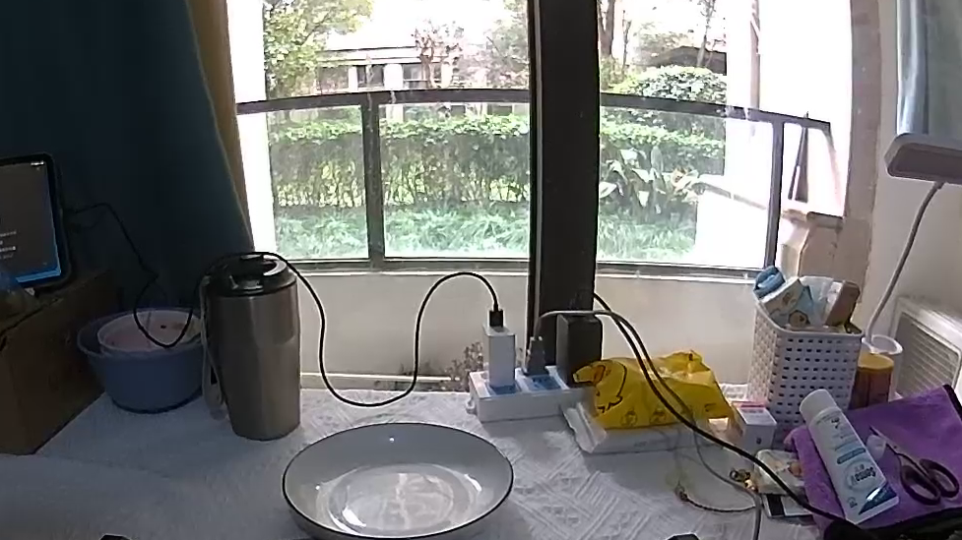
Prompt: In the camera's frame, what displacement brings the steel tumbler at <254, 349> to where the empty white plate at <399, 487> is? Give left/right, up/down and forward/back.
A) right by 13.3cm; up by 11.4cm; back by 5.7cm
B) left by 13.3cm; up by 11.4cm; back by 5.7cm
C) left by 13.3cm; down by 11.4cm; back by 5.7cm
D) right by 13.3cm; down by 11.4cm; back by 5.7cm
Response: D)

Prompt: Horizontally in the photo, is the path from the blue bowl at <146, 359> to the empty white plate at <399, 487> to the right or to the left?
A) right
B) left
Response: A)

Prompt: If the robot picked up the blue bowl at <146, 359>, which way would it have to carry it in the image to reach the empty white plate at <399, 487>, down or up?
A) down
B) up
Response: A)

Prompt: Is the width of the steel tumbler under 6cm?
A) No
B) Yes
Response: A)

